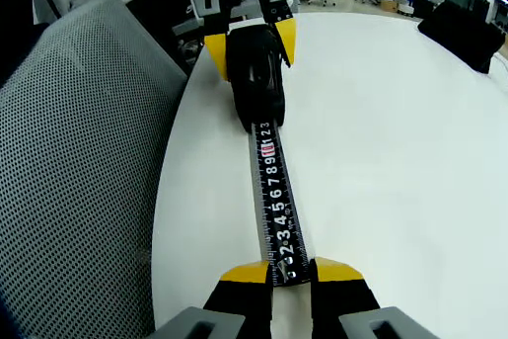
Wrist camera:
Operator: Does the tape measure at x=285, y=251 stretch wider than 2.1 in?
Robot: no
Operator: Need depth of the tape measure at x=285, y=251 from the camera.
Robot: roughly 121 mm
